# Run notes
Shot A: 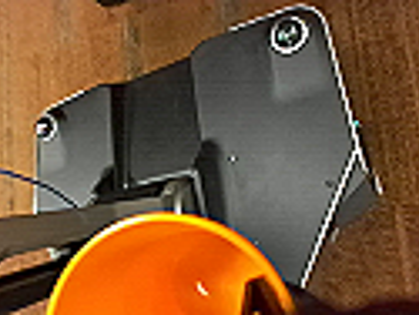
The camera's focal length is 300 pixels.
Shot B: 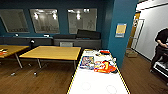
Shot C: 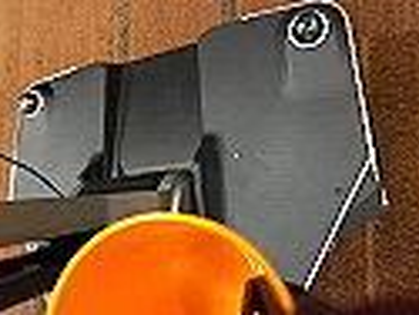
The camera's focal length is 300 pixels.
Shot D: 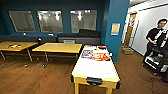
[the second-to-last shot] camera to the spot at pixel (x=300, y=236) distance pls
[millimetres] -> 390mm.
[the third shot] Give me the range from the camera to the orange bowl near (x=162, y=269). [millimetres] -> 160mm.
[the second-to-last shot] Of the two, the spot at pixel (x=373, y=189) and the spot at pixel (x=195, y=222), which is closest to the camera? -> The spot at pixel (x=195, y=222).
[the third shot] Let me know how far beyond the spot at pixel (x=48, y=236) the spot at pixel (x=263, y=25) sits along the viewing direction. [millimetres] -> 186mm.
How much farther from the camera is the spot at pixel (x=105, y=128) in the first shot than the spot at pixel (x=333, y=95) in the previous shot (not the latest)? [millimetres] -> 201mm.
